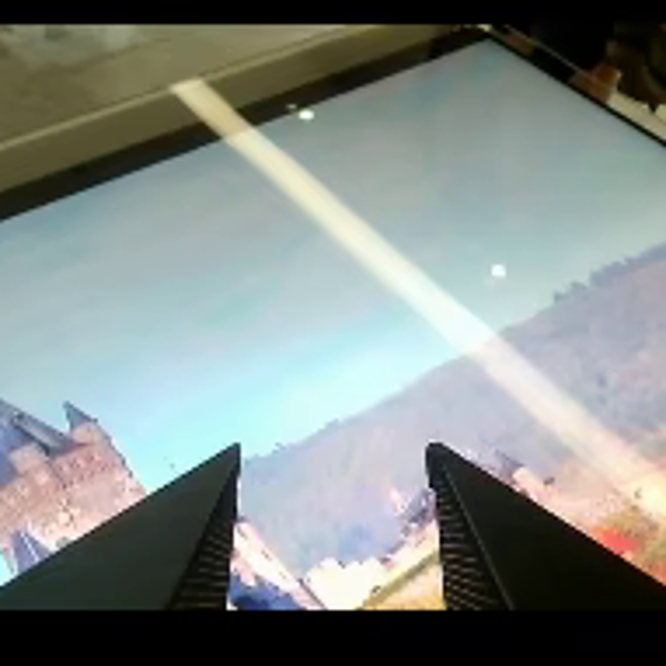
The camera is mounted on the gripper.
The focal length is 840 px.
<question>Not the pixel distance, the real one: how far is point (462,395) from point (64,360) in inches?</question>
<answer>13 in.</answer>
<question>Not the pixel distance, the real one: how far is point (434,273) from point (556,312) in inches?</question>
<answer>5 in.</answer>
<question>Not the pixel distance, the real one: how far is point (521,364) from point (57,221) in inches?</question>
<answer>18 in.</answer>
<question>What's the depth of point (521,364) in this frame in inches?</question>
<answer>28 in.</answer>
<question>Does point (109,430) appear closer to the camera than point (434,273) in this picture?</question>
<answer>Yep.</answer>
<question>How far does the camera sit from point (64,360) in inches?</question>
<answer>27 in.</answer>
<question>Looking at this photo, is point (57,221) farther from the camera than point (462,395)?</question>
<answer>Yep.</answer>
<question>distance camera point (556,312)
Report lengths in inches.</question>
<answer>30 in.</answer>
